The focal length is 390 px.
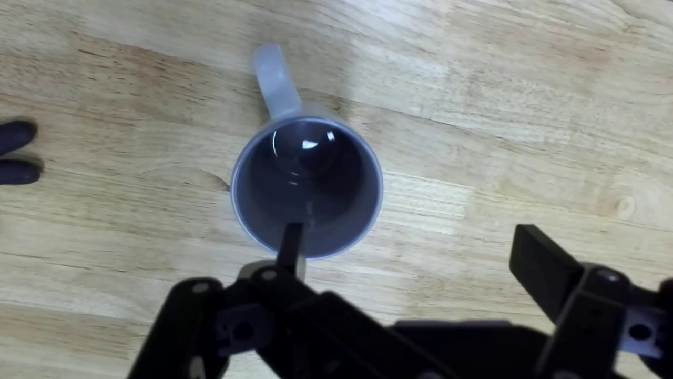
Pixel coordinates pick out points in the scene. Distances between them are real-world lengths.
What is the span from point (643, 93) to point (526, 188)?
0.13 meters

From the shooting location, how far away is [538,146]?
0.35 m

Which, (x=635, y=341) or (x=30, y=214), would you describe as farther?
(x=30, y=214)

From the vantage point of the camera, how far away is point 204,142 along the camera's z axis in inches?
12.73

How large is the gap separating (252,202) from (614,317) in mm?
187

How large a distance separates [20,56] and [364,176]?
0.27 meters

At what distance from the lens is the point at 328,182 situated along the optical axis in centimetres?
30.3

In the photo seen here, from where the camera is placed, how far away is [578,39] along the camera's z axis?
322 mm

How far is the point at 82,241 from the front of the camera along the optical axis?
13.57 inches

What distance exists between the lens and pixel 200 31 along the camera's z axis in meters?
0.29

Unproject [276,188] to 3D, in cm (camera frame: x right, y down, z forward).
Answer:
(-4.5, -0.2, 28.3)

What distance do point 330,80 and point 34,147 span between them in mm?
246

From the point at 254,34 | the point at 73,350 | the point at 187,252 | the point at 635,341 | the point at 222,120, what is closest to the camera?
the point at 635,341

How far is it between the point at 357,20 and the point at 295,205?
0.500 ft

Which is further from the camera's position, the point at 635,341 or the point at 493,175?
the point at 493,175

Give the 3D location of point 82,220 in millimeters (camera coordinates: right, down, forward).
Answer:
(-224, 26, 338)

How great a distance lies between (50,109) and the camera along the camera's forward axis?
30.3 centimetres

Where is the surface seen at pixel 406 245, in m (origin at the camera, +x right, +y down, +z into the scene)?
(0.067, 0.052, 0.378)

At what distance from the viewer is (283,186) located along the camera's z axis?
295 mm

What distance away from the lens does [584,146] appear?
358mm

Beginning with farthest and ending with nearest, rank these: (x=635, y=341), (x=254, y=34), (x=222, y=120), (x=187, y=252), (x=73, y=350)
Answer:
(x=73, y=350) → (x=187, y=252) → (x=222, y=120) → (x=254, y=34) → (x=635, y=341)

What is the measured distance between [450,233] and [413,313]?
0.322 feet

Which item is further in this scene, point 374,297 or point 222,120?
point 374,297
